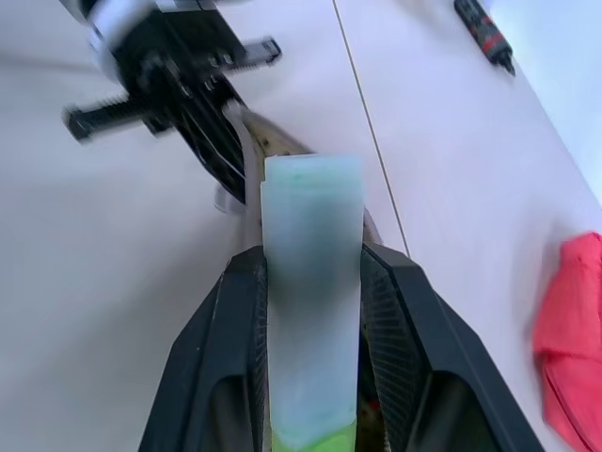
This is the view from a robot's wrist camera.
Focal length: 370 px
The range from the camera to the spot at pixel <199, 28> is 17.0 centimeters.
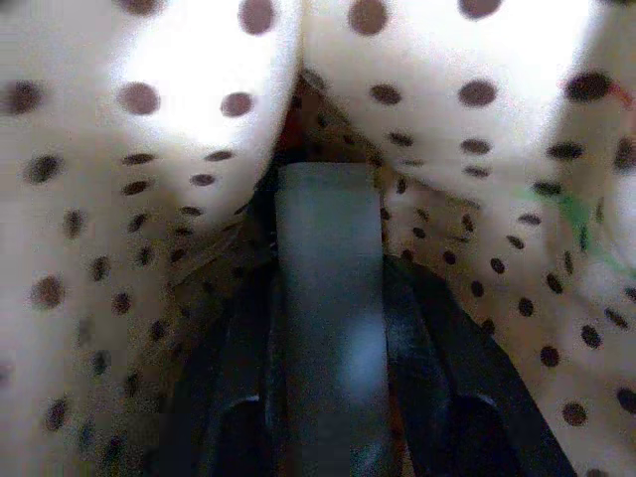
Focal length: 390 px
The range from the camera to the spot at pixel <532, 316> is 8.3 centimeters.
